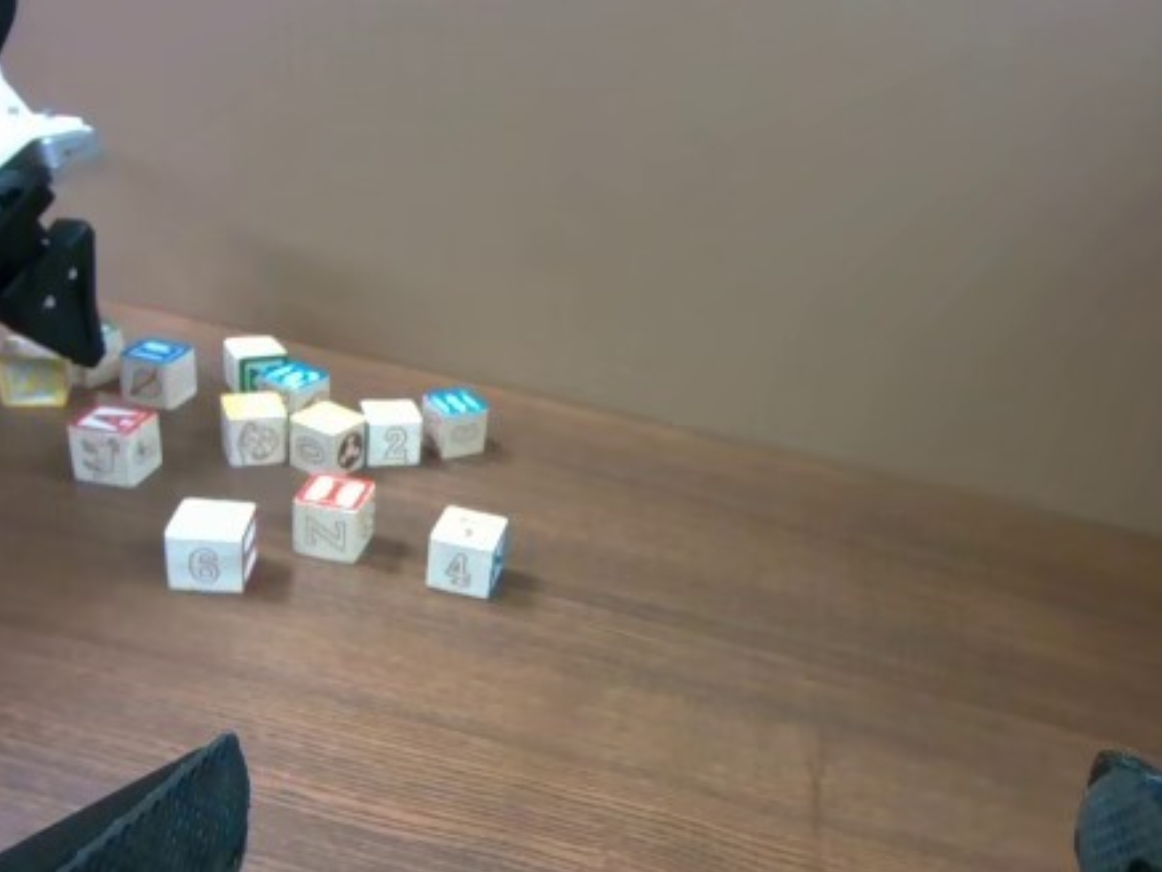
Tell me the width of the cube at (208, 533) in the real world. ~35 mm
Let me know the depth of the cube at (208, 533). ~363 mm
